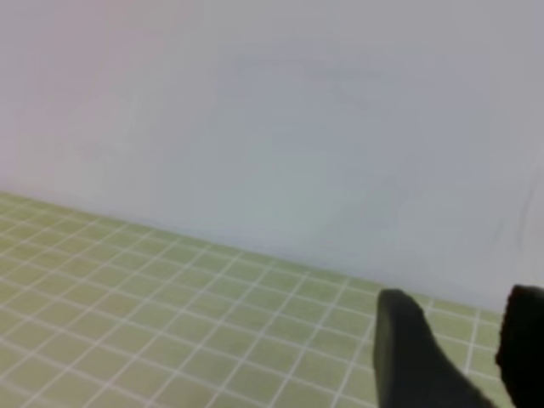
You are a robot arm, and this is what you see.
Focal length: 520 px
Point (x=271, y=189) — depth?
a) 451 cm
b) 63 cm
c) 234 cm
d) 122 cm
b)
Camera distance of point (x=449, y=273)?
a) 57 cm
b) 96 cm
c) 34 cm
a)
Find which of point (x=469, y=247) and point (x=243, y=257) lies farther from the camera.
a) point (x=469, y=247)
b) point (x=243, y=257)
b)
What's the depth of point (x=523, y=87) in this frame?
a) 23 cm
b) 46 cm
b)
